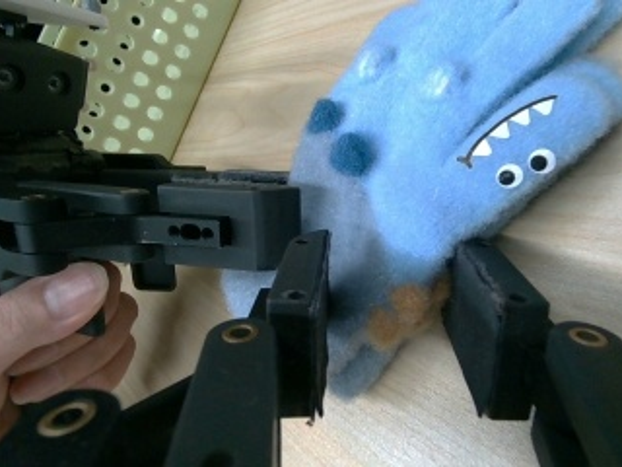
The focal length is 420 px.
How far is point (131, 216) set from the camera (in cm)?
12.2

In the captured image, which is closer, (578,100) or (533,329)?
(533,329)

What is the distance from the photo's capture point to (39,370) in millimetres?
159

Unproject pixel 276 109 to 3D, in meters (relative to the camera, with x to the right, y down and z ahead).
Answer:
(-0.017, -0.062, 0.215)

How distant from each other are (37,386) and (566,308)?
6.78 inches

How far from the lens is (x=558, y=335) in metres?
0.06

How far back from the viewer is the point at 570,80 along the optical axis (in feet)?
0.30

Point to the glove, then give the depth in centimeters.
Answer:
(438, 146), 10.9 centimeters

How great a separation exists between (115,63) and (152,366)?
17.9 cm

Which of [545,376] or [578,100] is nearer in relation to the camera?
[545,376]

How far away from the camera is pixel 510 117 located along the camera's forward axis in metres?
0.10

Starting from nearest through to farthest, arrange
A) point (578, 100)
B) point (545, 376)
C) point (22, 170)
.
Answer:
point (545, 376)
point (578, 100)
point (22, 170)

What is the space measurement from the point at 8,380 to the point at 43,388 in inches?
0.43

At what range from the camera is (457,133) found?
10.7 cm

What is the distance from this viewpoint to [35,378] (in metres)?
0.16

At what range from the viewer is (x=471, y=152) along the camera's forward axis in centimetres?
10.2

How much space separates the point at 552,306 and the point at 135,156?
169 millimetres

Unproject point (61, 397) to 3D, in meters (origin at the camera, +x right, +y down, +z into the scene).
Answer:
(-0.033, 0.022, 0.059)
